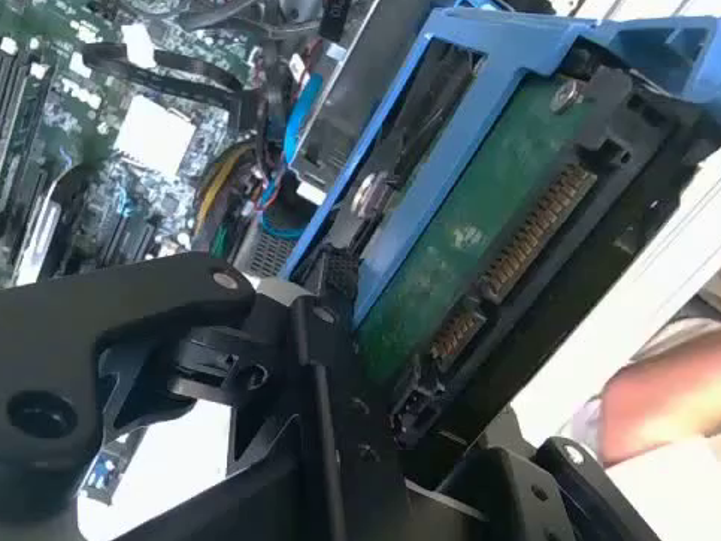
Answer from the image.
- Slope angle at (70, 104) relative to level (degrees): 3
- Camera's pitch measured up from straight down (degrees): 28
